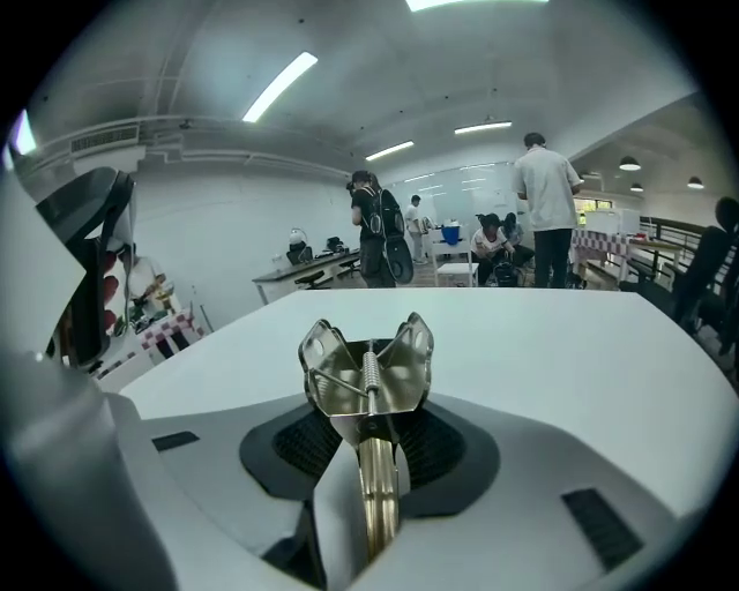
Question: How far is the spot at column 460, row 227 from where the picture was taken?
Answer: 1270 millimetres.

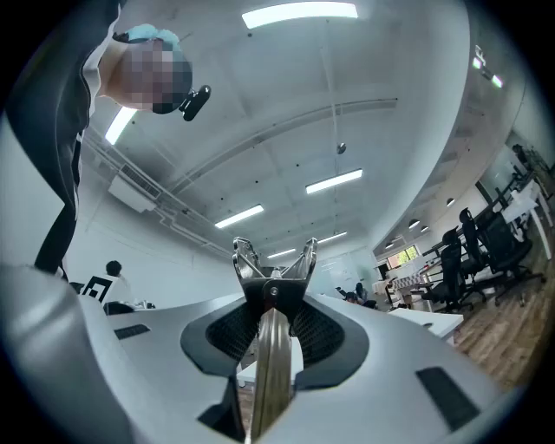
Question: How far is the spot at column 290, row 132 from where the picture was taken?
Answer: 2040 millimetres.

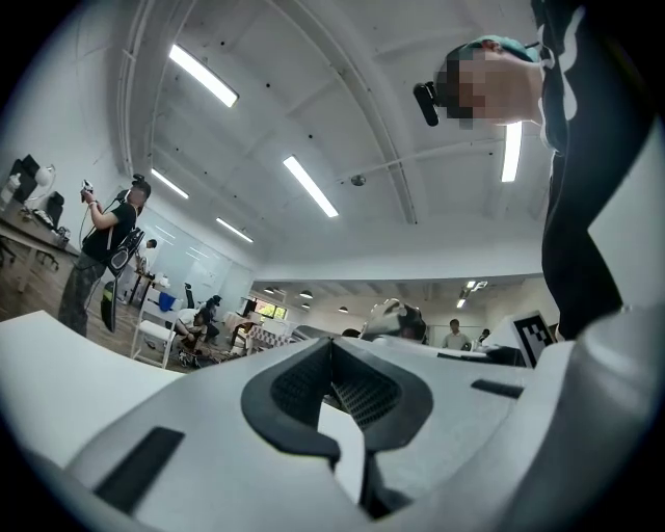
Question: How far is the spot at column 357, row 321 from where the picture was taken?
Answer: 5334 millimetres.

